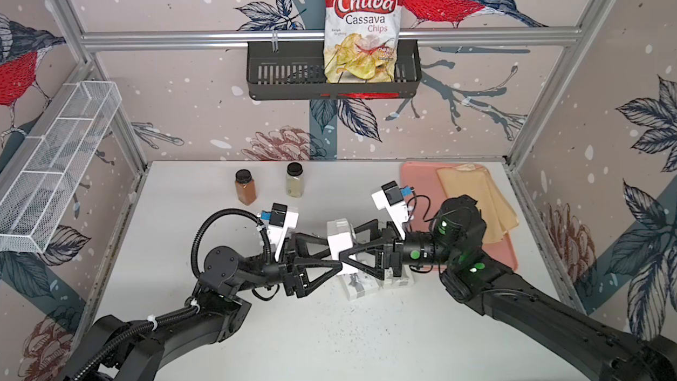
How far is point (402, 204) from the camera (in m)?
0.638
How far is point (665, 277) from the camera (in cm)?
73.9
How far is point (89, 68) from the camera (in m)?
0.963
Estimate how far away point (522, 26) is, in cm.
94.7
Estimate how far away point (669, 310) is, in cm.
73.5
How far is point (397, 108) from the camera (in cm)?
114.1
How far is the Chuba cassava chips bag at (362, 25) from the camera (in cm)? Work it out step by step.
Edges: (324, 25), (399, 25)
True span ≈ 16.4 cm
Span in the image = 399 - 324 = 75 px
Focal length ≈ 390 px
Distance from the camera = focal length · true span / span in the image = 390 · 16.4 / 75 = 85.3 cm
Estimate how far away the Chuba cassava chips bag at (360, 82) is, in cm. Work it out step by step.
Edges: (326, 82), (393, 81)
True span ≈ 15.5 cm
Span in the image = √((393 - 326)² + (82 - 81)²) = 67 px
Distance from the camera = focal length · true span / span in the image = 390 · 15.5 / 67 = 90.2 cm
